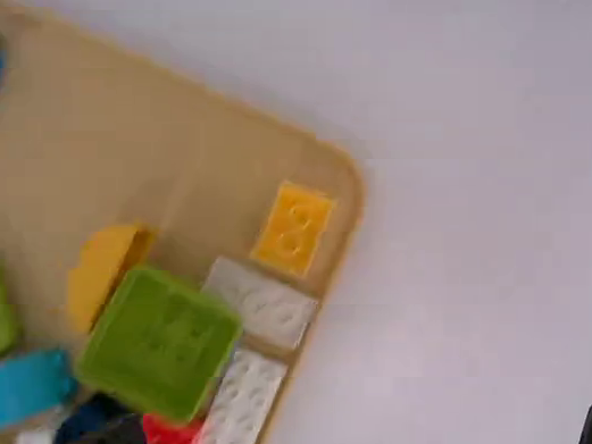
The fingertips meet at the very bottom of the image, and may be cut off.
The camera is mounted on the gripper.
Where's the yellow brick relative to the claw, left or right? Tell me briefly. The answer is left.
